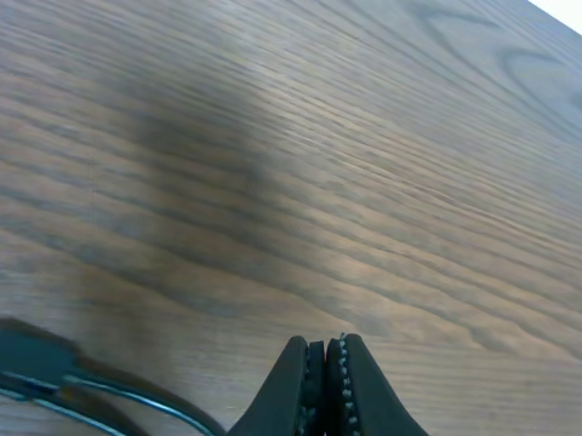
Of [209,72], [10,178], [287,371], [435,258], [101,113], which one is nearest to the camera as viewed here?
[287,371]

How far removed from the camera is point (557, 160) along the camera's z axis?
12.60 inches

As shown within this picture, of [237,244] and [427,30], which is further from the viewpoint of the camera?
[427,30]

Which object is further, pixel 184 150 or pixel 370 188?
pixel 370 188

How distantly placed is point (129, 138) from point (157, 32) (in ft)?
0.211

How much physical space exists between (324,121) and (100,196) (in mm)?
127

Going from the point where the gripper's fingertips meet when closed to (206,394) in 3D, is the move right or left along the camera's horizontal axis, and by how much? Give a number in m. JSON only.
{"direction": "left", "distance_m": 0.043}

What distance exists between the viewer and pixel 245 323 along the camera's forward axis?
0.182 meters

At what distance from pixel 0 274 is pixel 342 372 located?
0.464 ft

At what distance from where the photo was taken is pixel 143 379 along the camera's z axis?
0.161 metres

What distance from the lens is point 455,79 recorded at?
0.297 m

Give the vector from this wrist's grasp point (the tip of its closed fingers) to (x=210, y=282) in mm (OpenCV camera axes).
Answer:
(-44, -5, 87)

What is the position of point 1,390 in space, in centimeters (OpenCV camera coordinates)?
(-9.5, 5.7, 13.8)

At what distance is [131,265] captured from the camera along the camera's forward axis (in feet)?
0.564

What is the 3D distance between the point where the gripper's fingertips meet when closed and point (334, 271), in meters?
0.113

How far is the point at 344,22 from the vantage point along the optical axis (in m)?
0.267

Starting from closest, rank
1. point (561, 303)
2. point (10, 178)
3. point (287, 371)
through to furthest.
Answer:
point (287, 371), point (10, 178), point (561, 303)

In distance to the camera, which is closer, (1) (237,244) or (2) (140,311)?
(2) (140,311)

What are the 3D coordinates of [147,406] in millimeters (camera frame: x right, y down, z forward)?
(-56, 74, 159)

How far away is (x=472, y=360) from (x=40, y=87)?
262 millimetres

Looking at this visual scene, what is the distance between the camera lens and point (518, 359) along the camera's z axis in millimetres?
239

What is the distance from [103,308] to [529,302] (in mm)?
257

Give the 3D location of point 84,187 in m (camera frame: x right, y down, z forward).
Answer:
(-0.087, -0.013, 0.175)

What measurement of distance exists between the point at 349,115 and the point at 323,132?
0.025m

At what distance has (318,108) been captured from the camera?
9.27 inches

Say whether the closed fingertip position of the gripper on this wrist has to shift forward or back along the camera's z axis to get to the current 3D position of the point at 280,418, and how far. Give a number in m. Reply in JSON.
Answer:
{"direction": "back", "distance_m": 0.036}

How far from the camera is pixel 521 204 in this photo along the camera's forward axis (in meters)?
0.285
